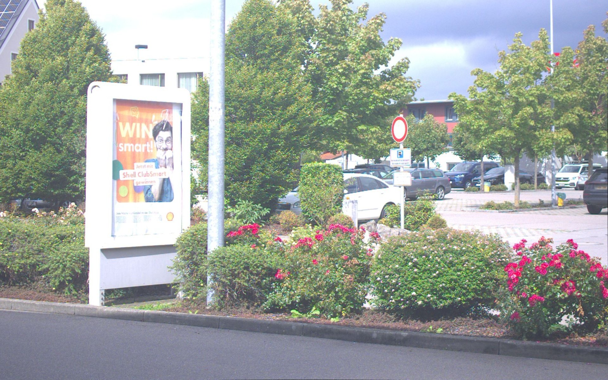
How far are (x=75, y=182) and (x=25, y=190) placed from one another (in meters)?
1.63

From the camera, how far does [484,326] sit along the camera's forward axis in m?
10.3

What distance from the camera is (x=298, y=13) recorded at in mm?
27610

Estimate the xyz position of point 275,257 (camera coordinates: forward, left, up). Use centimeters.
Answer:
(1176, 28, -77)

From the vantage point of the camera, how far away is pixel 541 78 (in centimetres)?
3775

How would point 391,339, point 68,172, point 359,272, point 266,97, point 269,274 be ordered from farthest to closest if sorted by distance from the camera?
point 68,172
point 266,97
point 269,274
point 359,272
point 391,339

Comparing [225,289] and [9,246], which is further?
[9,246]

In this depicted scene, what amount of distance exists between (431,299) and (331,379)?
7.04ft

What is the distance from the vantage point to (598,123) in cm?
4155

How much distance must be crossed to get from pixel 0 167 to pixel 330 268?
24534 mm

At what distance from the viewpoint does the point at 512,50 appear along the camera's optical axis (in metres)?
38.5

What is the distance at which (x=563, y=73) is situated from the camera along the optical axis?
40.1 metres

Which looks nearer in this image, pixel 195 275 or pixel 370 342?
pixel 370 342

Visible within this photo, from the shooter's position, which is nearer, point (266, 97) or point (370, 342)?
point (370, 342)

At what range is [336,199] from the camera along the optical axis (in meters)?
25.3

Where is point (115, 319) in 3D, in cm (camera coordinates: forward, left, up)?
(1166, 201, -142)

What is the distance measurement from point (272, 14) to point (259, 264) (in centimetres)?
1627

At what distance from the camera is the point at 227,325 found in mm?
10893

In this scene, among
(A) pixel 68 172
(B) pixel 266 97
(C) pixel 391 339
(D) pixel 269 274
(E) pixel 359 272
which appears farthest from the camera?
(A) pixel 68 172

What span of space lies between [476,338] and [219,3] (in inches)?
185

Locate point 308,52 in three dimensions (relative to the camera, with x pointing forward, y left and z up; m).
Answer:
(27.36, -0.16, 3.34)

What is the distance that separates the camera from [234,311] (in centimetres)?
1163

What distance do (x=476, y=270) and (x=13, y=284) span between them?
20.8 ft
